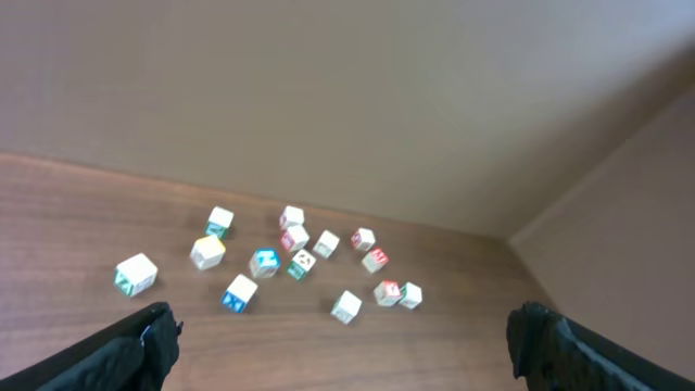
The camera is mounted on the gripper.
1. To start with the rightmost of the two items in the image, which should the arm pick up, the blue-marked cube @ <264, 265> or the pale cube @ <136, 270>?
The blue-marked cube.
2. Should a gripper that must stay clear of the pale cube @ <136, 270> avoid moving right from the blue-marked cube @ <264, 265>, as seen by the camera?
No.
